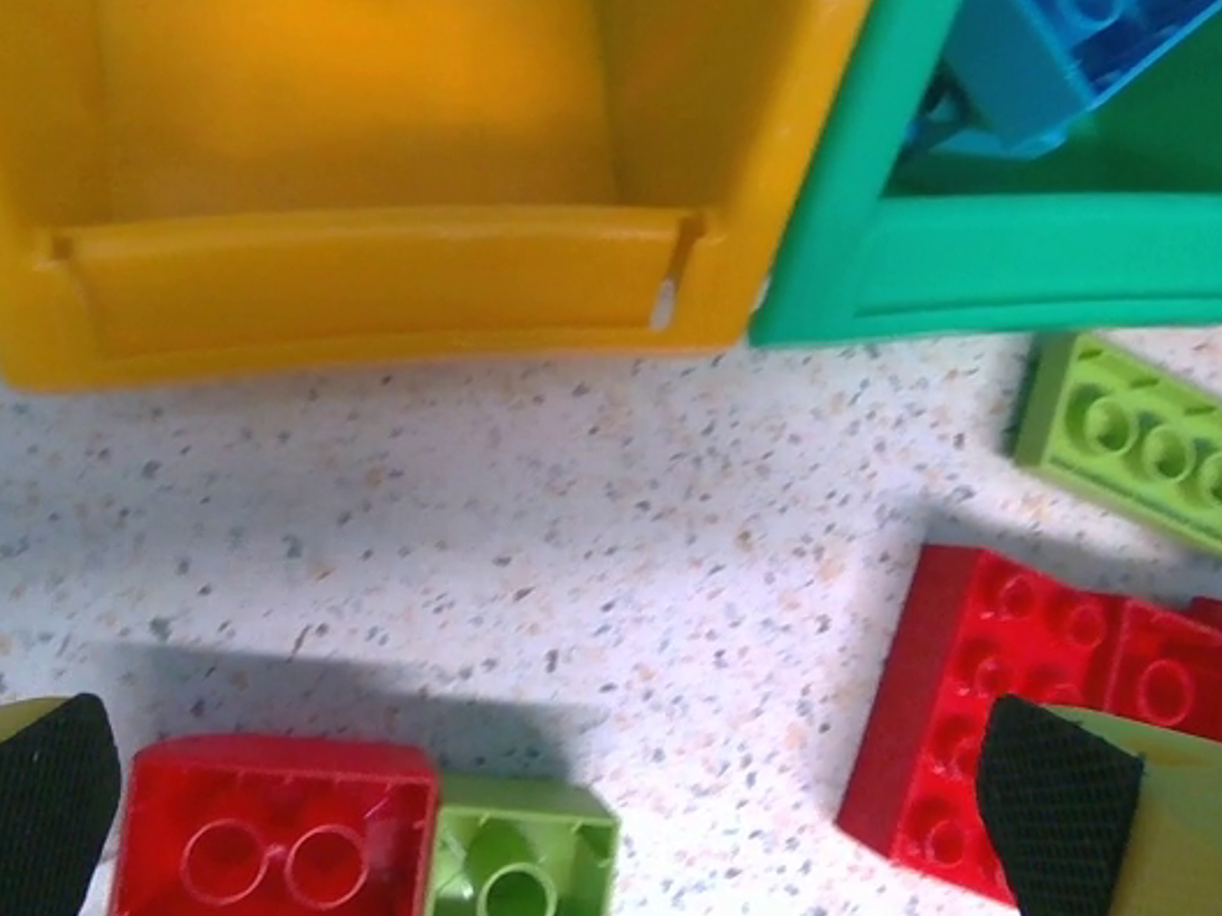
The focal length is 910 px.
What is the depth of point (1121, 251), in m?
0.165
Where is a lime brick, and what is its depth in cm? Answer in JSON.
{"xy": [518, 882], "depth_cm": 15.5}
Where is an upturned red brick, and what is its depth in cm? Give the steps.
Position in the image: (270, 859)
Opposite edges: (119, 849), (430, 857)
Span in the image = sqrt((430 - 119)^2 + (857 - 849)^2) = 311 px
Real span: about 4.8 cm
Depth = focal length * real span / span in the image = 910 * 4.8 / 311 = 14.0 cm
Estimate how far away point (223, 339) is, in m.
0.140
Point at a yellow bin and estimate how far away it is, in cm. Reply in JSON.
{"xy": [351, 307], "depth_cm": 14.2}
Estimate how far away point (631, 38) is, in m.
0.173
